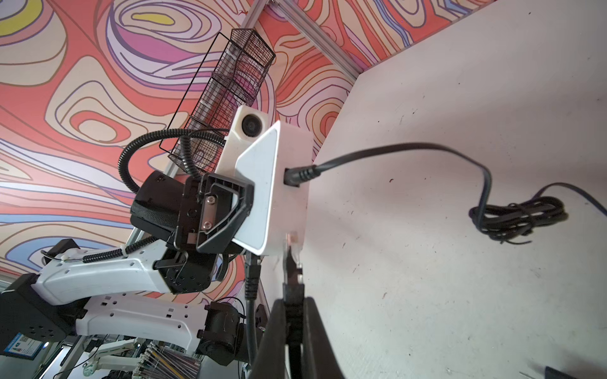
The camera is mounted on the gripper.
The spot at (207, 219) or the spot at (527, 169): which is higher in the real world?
the spot at (207, 219)
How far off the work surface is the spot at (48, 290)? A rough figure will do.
0.38 metres
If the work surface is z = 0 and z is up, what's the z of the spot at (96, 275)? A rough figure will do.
0.33 metres
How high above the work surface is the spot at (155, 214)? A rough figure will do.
0.30 metres
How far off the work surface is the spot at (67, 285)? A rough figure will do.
0.36 metres
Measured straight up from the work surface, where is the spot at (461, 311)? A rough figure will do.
0.00 metres
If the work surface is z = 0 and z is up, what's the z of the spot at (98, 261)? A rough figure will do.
0.34 metres
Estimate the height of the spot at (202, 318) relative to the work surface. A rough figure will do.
0.16 metres
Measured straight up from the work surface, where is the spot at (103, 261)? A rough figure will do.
0.33 metres
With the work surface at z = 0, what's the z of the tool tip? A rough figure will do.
0.21 metres
